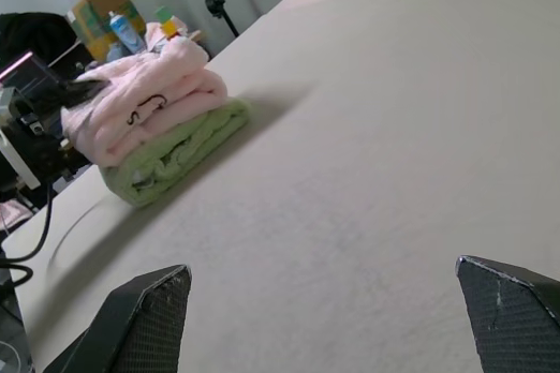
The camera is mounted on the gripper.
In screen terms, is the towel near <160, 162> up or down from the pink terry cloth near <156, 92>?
down
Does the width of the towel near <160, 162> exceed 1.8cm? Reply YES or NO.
YES
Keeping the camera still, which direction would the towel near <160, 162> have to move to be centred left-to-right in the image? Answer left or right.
right
